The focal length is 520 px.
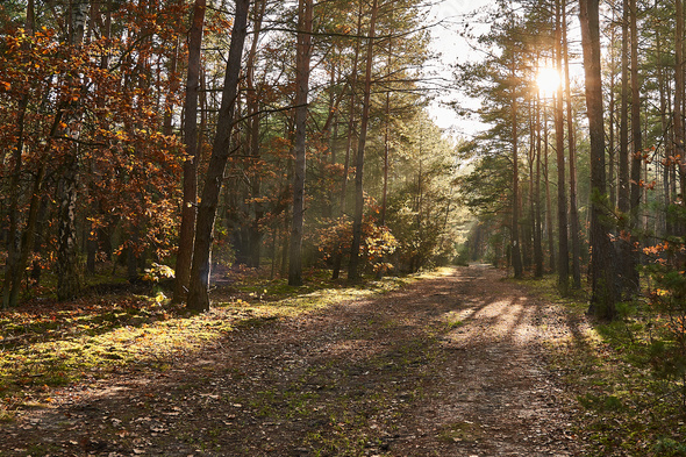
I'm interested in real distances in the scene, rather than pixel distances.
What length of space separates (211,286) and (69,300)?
5.49 metres

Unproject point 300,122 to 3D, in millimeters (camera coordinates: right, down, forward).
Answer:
(-1318, -3485, 16680)

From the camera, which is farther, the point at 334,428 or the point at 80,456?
the point at 334,428

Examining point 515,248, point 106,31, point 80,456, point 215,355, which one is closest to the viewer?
point 80,456

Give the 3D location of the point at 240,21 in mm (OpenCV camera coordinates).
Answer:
(-2064, -4242, 10367)

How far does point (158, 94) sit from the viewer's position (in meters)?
15.1

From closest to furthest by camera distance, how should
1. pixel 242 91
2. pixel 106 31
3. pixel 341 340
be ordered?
pixel 341 340 < pixel 106 31 < pixel 242 91

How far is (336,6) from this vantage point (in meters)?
16.4

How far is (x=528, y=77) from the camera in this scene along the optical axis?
20728mm

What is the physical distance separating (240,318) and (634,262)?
12204 millimetres

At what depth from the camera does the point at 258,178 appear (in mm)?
23984

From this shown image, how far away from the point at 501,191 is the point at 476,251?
153 ft

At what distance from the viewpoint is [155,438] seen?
5.31m

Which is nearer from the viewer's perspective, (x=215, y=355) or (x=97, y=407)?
(x=97, y=407)

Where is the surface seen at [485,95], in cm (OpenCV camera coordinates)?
(668, -621, 2297)

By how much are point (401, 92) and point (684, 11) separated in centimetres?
982

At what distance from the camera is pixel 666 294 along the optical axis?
15.9 ft

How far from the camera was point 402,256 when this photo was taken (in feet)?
89.1

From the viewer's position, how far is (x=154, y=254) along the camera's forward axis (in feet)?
54.2

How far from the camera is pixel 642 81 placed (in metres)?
24.1

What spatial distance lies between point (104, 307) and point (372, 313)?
6.03 m

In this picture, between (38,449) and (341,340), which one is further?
(341,340)

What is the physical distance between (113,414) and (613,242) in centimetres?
988
